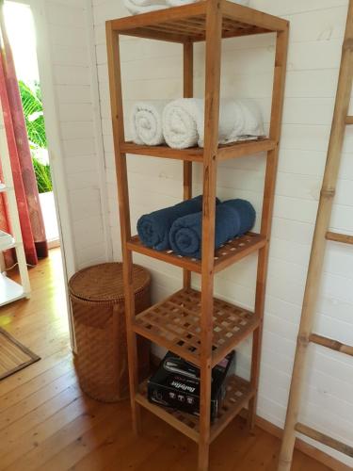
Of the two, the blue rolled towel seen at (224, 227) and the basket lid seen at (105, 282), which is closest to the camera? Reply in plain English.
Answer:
Of the blue rolled towel seen at (224, 227) and the basket lid seen at (105, 282), the shallower in depth is the blue rolled towel.
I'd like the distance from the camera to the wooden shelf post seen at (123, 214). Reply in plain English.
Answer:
The wooden shelf post seen at (123, 214) appears at a camera distance of 1.94 m.
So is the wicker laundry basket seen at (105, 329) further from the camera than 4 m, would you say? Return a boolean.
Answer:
false
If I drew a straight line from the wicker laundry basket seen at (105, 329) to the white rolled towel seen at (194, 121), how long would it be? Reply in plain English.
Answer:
The estimated distance from the white rolled towel seen at (194, 121) to the wicker laundry basket seen at (105, 329) is 0.99 m.
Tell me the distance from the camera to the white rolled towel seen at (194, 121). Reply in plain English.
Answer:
The white rolled towel seen at (194, 121) is at a depth of 1.67 m.
